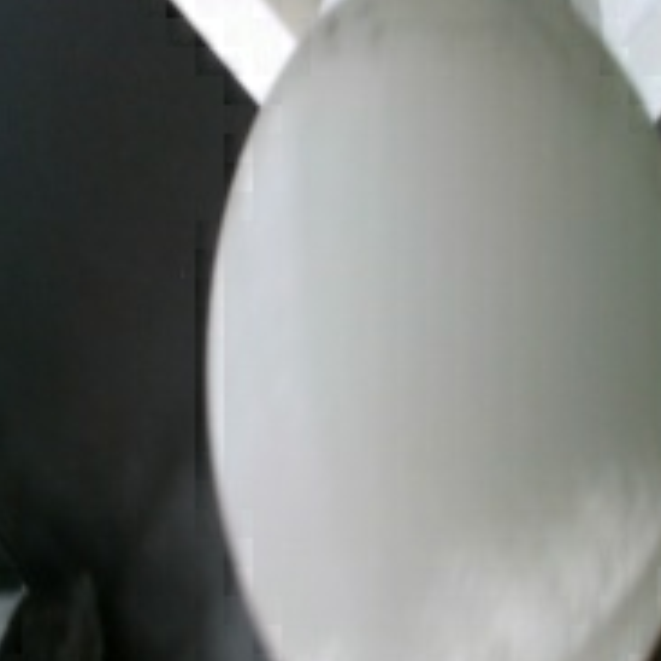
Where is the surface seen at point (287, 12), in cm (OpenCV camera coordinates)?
(-1.3, -5.3, 17.0)

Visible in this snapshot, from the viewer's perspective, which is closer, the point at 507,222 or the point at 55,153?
the point at 507,222

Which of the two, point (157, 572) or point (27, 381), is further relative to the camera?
point (157, 572)

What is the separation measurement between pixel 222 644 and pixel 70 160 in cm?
23.8

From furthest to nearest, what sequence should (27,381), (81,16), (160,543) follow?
1. (160,543)
2. (27,381)
3. (81,16)

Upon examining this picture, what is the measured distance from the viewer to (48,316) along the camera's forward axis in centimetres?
29.7

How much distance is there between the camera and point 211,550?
36.4cm

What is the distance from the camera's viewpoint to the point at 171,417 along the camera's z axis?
0.313m

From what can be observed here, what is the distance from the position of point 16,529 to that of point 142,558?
97 mm

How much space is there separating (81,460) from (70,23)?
0.178 meters

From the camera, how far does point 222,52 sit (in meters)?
0.176

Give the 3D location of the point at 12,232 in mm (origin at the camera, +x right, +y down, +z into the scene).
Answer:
(-155, -27, 275)

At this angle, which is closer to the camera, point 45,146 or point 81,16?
point 81,16

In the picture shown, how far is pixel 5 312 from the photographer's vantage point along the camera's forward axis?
302mm

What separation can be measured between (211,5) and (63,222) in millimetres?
133

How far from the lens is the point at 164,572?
0.386 metres

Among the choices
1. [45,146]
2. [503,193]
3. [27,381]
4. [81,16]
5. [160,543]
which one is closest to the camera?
[503,193]

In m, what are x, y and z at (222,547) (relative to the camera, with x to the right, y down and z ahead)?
(-0.069, 0.077, 0.360)

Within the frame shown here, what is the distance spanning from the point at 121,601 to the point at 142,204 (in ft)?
0.747

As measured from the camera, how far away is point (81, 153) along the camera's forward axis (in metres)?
0.247

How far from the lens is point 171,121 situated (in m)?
0.231

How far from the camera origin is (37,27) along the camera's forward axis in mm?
224
